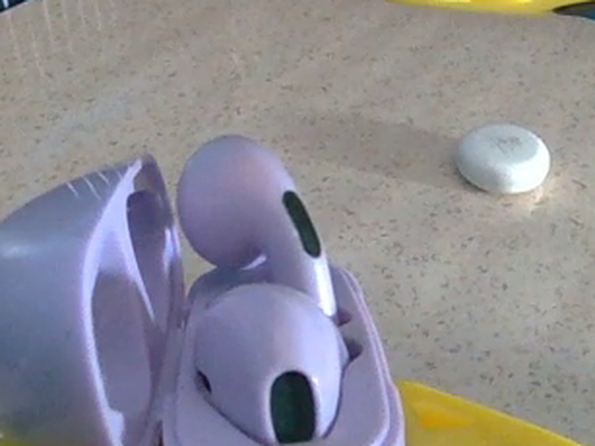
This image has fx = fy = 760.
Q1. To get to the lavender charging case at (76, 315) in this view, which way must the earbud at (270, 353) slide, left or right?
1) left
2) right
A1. 1) left

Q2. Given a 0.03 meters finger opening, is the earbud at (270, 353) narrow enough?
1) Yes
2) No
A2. 1) Yes

